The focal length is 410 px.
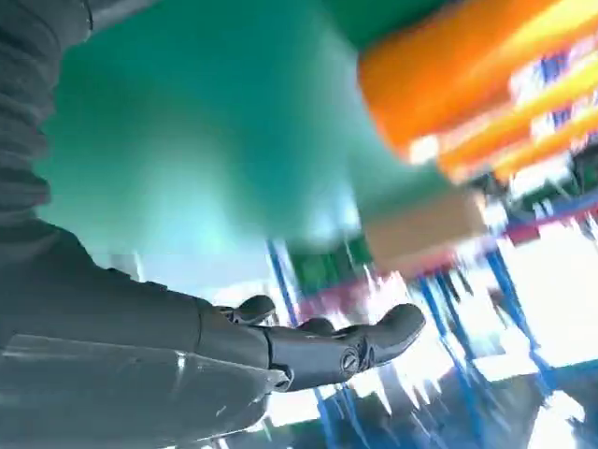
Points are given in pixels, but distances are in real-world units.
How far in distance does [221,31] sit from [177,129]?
9.7cm

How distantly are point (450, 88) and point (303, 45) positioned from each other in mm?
91

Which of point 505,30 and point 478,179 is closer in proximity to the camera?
point 505,30

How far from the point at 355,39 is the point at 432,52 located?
5.0 cm

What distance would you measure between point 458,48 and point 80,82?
0.667 ft

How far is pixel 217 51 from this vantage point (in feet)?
0.73

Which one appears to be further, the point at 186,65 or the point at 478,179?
the point at 478,179

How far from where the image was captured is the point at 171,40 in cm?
20.3

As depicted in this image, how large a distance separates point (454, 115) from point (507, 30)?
53mm

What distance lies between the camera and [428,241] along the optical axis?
810 millimetres

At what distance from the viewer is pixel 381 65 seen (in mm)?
245

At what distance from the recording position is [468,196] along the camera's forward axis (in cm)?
79.8

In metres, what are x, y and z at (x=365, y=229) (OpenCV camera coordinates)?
(0.147, 0.011, 0.875)

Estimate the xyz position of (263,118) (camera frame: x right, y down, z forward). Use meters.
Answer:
(-0.026, -0.082, 0.314)

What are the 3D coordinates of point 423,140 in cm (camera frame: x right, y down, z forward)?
(8.2, -5.5, 26.1)

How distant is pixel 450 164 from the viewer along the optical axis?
35.8 cm

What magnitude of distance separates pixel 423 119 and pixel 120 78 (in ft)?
0.57

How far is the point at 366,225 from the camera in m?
0.87

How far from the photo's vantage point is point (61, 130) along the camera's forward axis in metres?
0.25

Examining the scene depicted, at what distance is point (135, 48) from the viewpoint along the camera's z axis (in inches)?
7.90

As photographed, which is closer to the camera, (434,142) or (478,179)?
(434,142)
